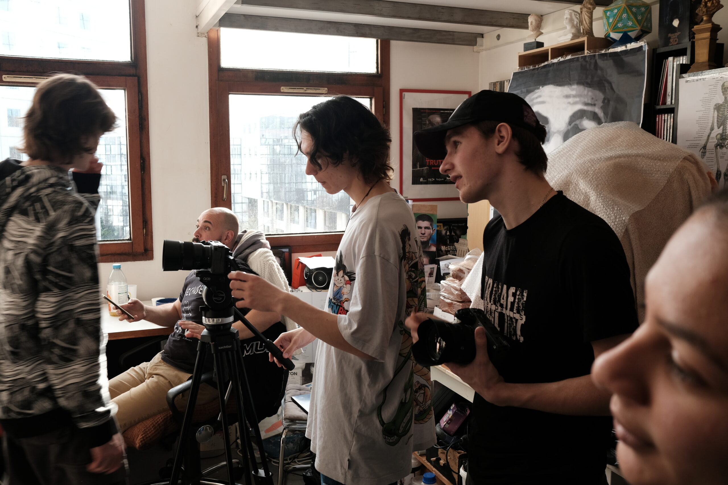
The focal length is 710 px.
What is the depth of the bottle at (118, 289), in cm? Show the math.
Opposite edges: (113, 264), (116, 315)
Actual span ≈ 26.2 cm
Span in pixels = √((116 - 113)² + (315 - 264)²) = 51 px
Depth = focal length × actual span / span in pixels = 710 × 26.2 / 51 = 364.7 cm
